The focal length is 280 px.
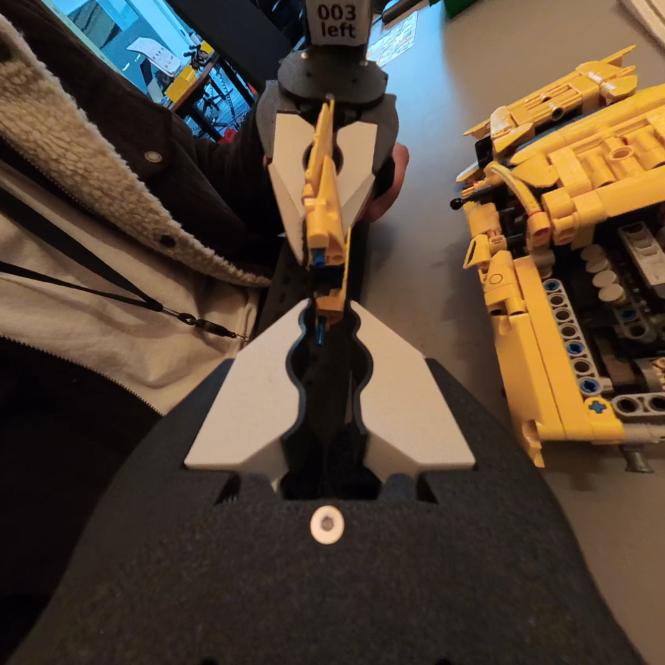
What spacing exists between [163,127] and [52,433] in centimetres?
31.5

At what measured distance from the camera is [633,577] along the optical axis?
108mm

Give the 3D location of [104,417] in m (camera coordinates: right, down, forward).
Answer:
(-0.184, 0.069, 0.225)

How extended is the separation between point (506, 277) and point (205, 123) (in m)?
3.886

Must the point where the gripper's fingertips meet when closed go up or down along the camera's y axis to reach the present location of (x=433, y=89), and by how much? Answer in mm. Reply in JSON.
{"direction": "up", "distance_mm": 282}

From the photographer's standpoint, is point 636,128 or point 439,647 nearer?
point 439,647

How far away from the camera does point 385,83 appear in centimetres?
18.8

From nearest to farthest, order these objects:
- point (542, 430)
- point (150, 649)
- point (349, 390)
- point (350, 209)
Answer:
point (150, 649)
point (542, 430)
point (350, 209)
point (349, 390)

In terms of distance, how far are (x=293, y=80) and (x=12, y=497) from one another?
321 mm

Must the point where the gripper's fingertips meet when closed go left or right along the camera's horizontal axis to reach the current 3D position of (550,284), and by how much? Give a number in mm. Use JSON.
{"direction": "right", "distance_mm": 104}

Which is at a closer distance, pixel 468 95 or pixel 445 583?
pixel 445 583

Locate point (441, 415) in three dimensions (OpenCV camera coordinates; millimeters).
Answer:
(29, 22, 75)

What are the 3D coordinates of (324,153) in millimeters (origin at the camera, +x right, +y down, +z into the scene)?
(-3, -80, 124)

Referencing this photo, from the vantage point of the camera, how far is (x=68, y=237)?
0.244 m

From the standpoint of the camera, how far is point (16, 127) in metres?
0.208

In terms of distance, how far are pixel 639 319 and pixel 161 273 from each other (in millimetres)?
370

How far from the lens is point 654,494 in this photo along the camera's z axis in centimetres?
11.4

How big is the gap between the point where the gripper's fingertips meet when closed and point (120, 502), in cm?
11.6

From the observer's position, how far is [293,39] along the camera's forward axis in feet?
7.833

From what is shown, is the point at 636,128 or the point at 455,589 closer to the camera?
the point at 455,589

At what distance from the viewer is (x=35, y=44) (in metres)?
0.242

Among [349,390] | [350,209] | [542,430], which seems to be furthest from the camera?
[349,390]

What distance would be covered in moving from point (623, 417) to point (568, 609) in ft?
0.302

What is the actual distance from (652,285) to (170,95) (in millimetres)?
3822

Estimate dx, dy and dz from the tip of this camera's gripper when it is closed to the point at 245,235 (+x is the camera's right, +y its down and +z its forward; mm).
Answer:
(-112, -110, 209)

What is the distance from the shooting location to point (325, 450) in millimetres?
190

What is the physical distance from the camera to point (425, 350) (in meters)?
0.197
